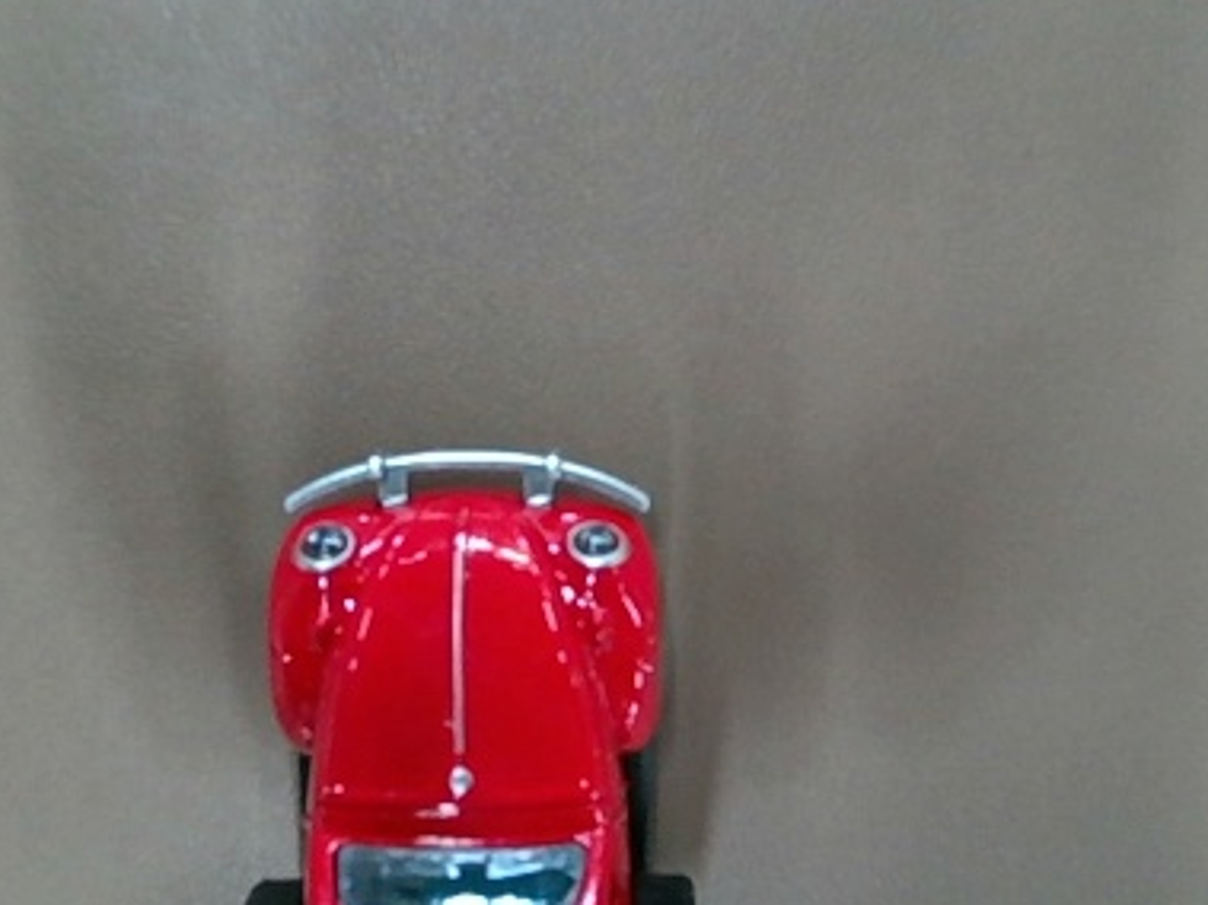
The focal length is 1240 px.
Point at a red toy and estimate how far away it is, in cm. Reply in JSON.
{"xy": [466, 616], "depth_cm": 13.0}
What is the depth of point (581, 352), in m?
0.152
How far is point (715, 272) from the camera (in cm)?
15.1
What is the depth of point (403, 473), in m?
0.149
